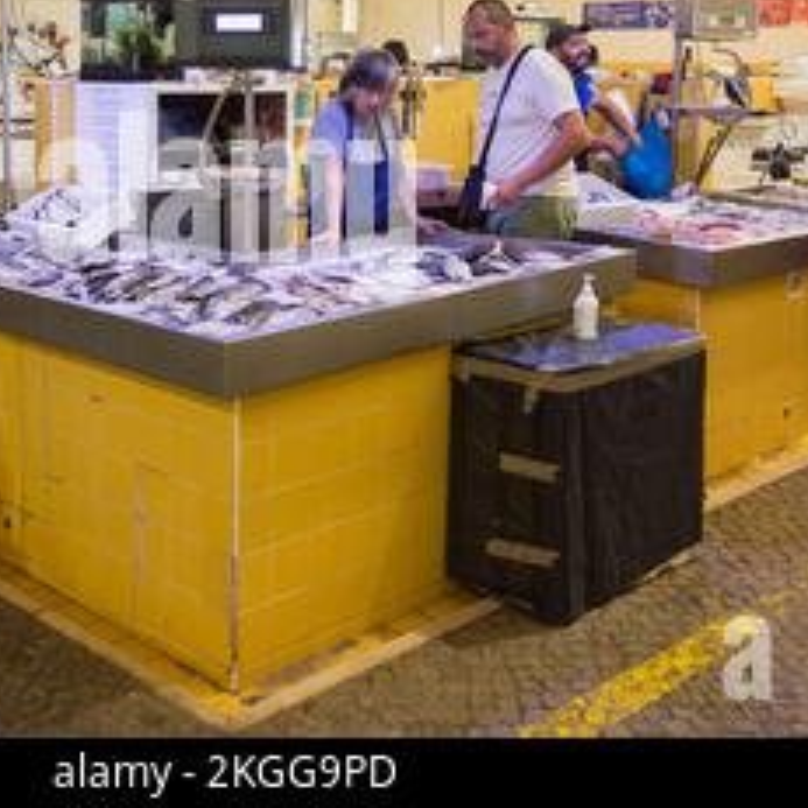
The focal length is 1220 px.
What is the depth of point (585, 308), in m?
3.125
